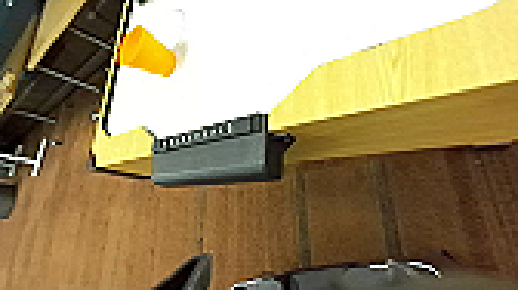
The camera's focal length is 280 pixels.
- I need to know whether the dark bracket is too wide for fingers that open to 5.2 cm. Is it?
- Yes
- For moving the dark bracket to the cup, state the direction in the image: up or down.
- Up
